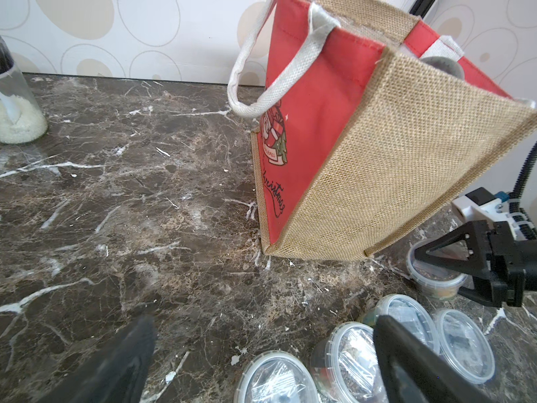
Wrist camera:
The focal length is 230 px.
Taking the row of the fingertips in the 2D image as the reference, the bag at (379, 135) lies above it.
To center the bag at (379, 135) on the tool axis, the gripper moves 0.093 metres to the right and 0.050 metres up.
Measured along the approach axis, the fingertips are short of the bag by 0.122 metres.
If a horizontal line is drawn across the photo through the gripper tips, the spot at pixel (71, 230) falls above it.
